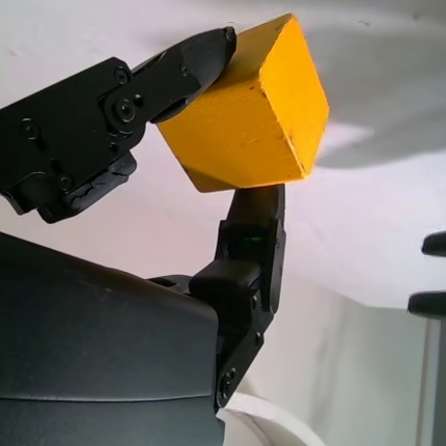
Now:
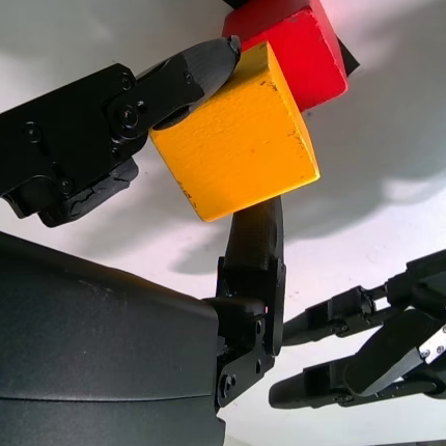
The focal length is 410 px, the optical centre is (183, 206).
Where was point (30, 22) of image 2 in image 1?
out of view
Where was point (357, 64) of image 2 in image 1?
out of view
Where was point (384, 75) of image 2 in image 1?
out of view
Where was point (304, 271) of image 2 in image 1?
out of view
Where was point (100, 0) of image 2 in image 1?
out of view
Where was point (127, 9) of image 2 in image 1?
out of view
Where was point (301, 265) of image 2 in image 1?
out of view
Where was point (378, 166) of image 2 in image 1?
out of view
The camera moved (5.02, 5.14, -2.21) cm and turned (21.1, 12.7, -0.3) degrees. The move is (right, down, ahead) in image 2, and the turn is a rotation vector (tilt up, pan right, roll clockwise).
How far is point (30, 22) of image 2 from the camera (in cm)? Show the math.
Match in image 1: out of view, so can't triangulate
Depth ≈ 24.9 cm
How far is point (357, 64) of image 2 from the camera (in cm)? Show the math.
Match in image 1: out of view, so can't triangulate
Depth ≈ 23.5 cm
